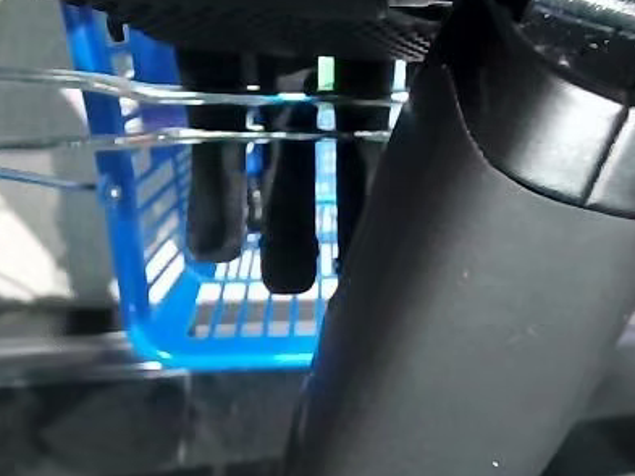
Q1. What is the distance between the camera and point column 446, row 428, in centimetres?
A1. 7.5 cm

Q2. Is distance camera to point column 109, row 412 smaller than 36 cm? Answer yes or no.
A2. no

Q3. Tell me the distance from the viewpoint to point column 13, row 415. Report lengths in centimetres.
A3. 57.2 cm

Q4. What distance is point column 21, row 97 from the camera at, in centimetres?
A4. 57.1 cm

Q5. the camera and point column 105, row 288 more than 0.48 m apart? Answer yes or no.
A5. yes

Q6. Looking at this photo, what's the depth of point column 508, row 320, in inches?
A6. 2.6 in

